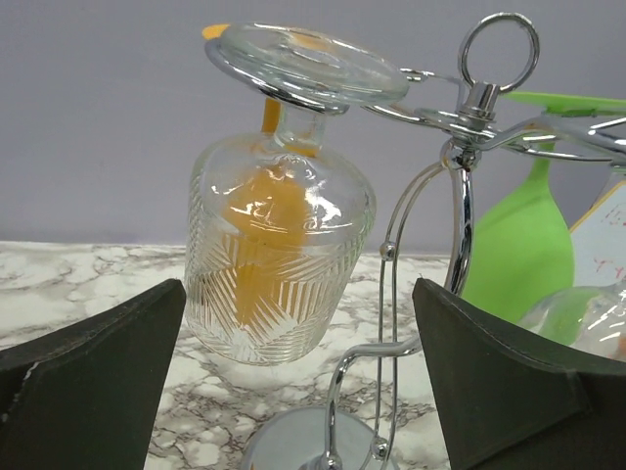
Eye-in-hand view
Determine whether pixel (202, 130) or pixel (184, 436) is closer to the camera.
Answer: pixel (184, 436)
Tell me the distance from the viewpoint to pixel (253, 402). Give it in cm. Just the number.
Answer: 39.5
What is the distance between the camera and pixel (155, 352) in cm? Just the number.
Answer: 12.1
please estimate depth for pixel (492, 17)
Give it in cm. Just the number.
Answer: 16.8
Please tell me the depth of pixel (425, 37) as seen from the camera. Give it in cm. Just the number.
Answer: 55.9
